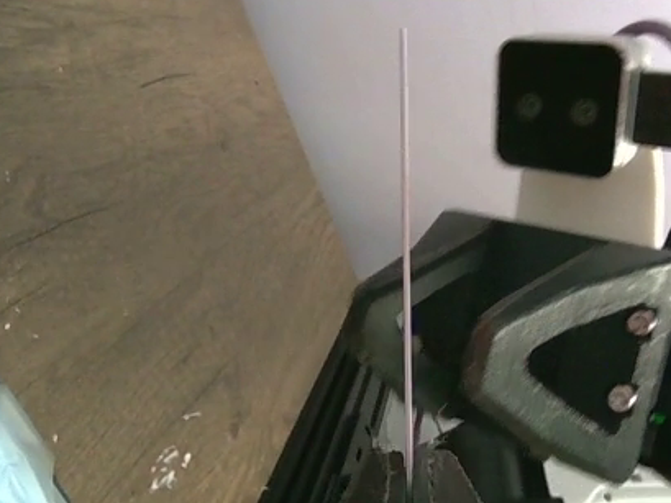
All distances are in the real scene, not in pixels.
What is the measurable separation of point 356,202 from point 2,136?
1.441 ft

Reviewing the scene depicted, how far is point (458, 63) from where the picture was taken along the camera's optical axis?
63.4cm

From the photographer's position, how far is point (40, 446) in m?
0.246

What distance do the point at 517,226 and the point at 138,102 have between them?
11.26 inches

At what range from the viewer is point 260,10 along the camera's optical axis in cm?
65.9

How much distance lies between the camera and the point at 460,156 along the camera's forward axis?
66.5 cm

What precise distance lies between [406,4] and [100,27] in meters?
0.330

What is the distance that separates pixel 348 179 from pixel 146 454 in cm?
42.9

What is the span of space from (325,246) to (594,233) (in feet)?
1.432

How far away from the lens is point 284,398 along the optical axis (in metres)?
0.464

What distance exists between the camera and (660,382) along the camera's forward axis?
18.7cm

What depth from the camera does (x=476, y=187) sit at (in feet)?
2.208

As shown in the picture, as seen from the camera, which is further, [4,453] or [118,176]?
[118,176]

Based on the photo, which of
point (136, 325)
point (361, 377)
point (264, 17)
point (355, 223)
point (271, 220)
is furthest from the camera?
point (355, 223)

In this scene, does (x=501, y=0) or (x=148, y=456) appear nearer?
(x=148, y=456)

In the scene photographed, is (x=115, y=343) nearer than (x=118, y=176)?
Yes

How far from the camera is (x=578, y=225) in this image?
205mm

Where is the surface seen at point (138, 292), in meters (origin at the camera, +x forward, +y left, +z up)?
(0.353, 0.103, -0.022)

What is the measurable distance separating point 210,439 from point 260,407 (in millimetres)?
63

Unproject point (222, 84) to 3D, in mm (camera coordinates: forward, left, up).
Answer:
(523, 89, 133)

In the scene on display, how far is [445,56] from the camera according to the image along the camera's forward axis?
63.4 cm

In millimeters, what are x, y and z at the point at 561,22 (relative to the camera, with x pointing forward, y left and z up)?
(599, -218, 222)

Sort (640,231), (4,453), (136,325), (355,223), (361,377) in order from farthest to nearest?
(355,223) > (361,377) > (136,325) > (4,453) > (640,231)
